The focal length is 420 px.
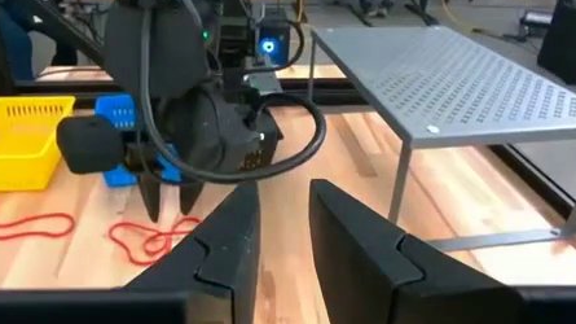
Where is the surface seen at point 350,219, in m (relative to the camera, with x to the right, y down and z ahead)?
(0.012, 0.011, 0.084)

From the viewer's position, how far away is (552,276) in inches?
16.95

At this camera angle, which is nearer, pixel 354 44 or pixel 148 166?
pixel 148 166

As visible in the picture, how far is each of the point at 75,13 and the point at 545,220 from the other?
168.7 cm

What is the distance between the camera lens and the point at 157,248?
1.386 ft

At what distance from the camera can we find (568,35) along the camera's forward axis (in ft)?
10.215

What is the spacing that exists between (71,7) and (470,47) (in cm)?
153.4

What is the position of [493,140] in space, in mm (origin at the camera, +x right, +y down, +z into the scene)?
(179, -19, 382)

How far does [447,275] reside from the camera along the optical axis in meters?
0.064

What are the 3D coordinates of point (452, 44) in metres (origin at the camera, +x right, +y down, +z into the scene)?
(0.224, -0.161, 0.587)

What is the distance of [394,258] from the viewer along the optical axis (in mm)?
68

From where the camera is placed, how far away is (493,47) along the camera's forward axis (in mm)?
3617

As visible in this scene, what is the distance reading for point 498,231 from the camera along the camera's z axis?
0.477 m

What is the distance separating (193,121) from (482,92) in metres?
0.312

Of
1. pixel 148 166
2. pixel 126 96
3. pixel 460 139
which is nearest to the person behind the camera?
pixel 148 166

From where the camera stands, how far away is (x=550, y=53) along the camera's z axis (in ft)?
10.719

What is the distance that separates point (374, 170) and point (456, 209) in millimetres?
106

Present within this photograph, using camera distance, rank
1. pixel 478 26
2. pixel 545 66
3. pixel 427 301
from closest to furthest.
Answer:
pixel 427 301 < pixel 545 66 < pixel 478 26

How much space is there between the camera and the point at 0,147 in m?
0.527

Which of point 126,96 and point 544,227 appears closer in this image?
point 544,227

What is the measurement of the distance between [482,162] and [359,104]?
21.6cm

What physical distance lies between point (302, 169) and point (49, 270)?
0.307 metres

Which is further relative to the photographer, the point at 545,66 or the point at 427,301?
the point at 545,66
